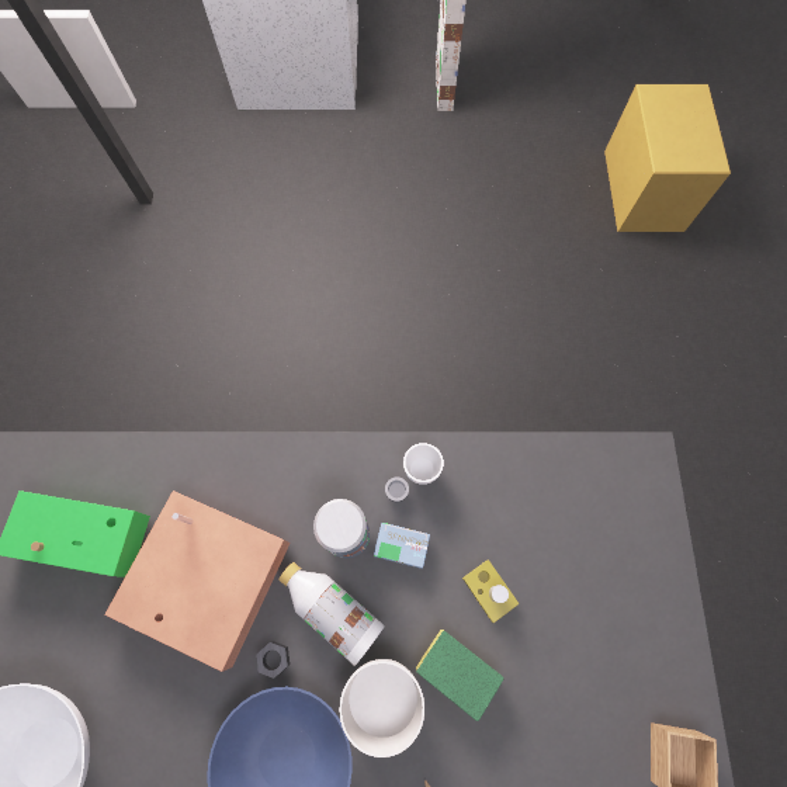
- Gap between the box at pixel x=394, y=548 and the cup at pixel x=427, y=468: 6.5 cm
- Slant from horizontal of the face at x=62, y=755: 0 deg
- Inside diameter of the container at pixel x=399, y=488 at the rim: 2.6 cm
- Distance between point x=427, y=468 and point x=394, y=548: 13.0 cm
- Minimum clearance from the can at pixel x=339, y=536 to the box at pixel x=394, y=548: 1.2 cm
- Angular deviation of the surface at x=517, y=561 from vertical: 90 deg
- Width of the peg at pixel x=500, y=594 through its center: 2.2 cm
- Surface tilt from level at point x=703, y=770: 89 deg
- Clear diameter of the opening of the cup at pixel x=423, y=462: 5.2 cm
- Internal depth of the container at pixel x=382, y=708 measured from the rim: 6.8 cm
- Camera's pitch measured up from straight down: 20 deg
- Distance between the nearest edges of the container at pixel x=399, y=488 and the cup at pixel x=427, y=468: 0.7 cm
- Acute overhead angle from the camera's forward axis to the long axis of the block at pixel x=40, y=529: 80 deg
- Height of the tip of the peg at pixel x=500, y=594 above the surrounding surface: 2.5 cm
